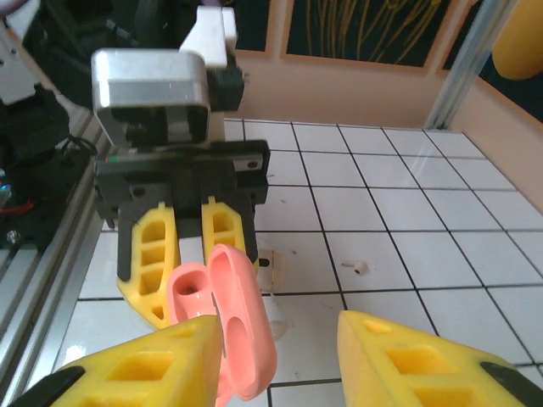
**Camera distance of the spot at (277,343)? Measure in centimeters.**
35.1 centimeters

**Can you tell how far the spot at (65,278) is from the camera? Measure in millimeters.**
378 millimeters

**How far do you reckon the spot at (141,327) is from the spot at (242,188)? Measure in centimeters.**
23.0 centimeters

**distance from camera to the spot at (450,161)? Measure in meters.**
0.661 meters

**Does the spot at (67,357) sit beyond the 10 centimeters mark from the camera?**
Yes

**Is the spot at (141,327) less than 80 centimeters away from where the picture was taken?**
Yes

